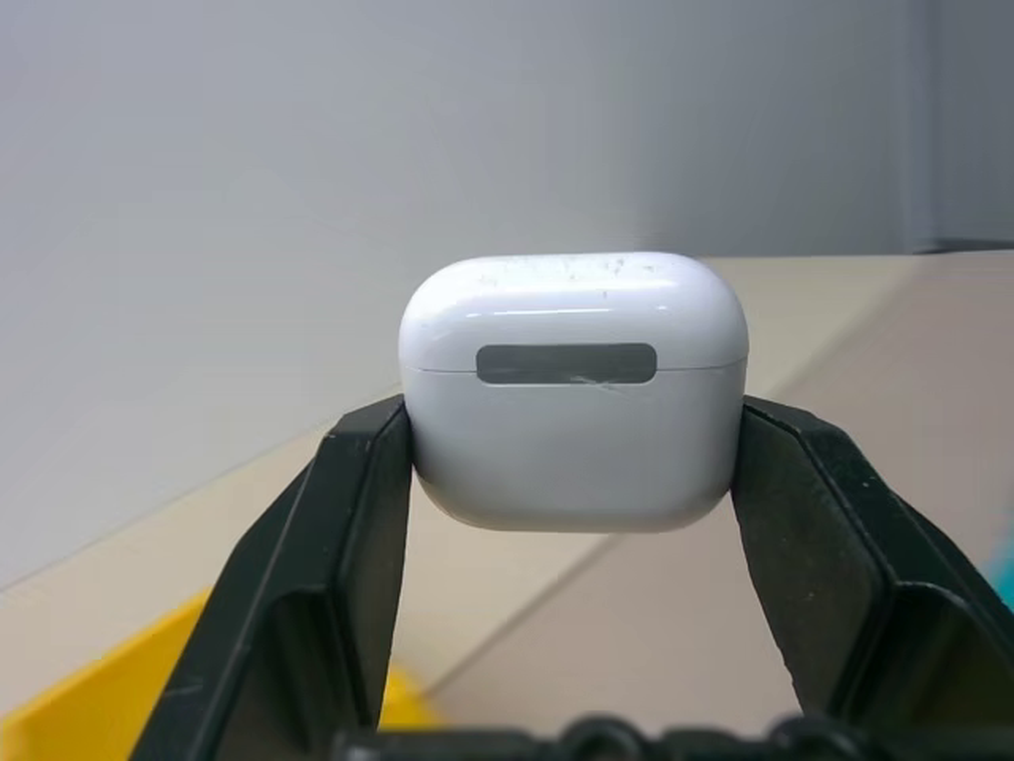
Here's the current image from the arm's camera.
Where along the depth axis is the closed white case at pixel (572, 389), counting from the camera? The depth is 85 mm.
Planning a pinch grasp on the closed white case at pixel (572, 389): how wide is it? 48 mm, roughly.
